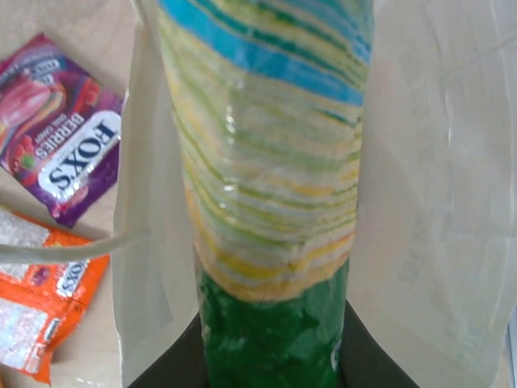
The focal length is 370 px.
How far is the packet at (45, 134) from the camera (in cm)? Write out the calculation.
True size ≈ 11.9 cm
Edges: (9, 173), (96, 81)
Size in the image = √((96 − 9)² + (173 − 81)²) = 127 px
Depth = focal length × true size / size in the image = 370 × 11.9 / 127 = 34.7 cm
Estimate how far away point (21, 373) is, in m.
0.35
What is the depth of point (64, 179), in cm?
34.4
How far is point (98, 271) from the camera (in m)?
0.35
